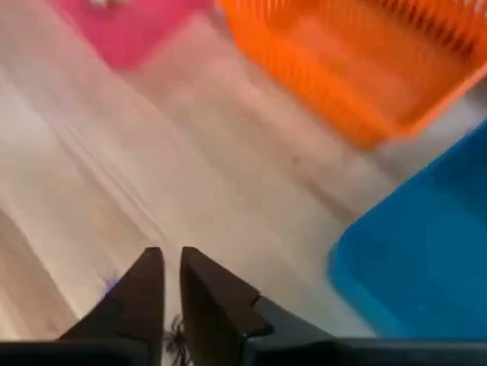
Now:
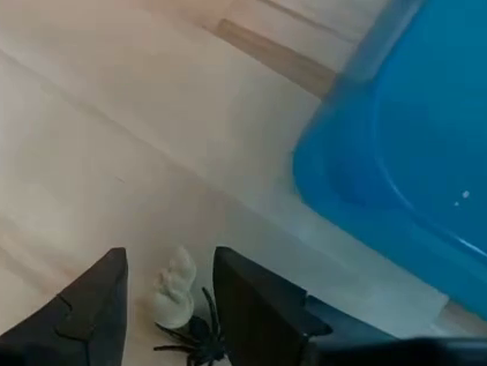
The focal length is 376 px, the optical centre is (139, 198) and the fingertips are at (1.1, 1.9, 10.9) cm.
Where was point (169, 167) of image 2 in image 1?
[266, 248]
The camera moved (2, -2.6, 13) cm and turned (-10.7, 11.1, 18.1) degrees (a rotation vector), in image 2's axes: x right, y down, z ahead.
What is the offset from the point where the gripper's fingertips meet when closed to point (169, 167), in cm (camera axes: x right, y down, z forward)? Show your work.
Match in image 1: (266, 248)
Lens distortion: small, but the parallax is too slight for a reliable depth
Estimated depth ≈ 12.9 cm
Right of the camera = (x − centre x) × depth ÷ focal length = (169 − 139) × 12.9 ÷ 376 = 1.0 cm
Down from the camera = (y − centre y) × depth ÷ focal length = (167 − 198) × 12.9 ÷ 376 = -1.1 cm
From the fingertips = (right, down, depth) − fingertips = (1.0, -1.1, 12.9) − (1.1, 1.9, 10.9) = (-0.1, -3.0, 2.0) cm
Between the fingers? no
